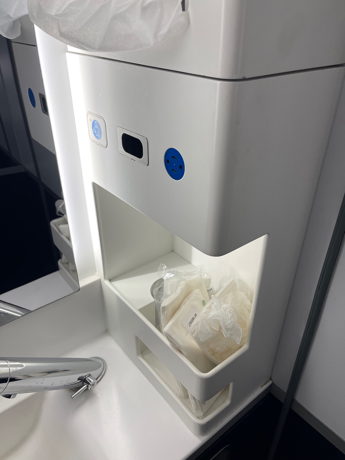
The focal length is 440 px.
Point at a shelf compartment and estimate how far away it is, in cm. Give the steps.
Pixel: (138, 305)
Edge pixels: (95, 184), (224, 417)
Size in the image = sqrt((224 - 95)^2 + (417 - 184)^2) = 266 px
Actual size ≈ 40.8 cm
Depth = focal length * actual size / size in the image = 440 * 40.8 / 266 = 67.5 cm
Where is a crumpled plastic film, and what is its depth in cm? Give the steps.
Pixel: (223, 323)
Edge pixels: (209, 358), (239, 283)
Size in the image = sqrt((239 - 209)^2 + (358 - 283)^2) = 81 px
Actual size ≈ 10.4 cm
Depth = focal length * actual size / size in the image = 440 * 10.4 / 81 = 56.5 cm
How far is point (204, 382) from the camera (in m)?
0.56
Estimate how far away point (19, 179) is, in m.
0.58
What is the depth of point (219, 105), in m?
0.40
